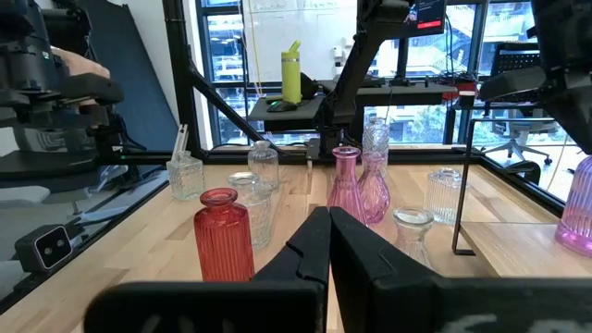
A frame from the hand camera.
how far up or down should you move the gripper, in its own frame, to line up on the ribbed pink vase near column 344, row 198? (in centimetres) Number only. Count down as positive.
11.6

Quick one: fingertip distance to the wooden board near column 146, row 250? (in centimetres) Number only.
41.1

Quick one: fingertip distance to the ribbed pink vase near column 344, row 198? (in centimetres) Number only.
27.9

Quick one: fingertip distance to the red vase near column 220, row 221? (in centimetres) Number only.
18.8

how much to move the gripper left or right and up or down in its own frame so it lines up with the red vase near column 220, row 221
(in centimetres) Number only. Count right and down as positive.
[-8.6, 8.7]

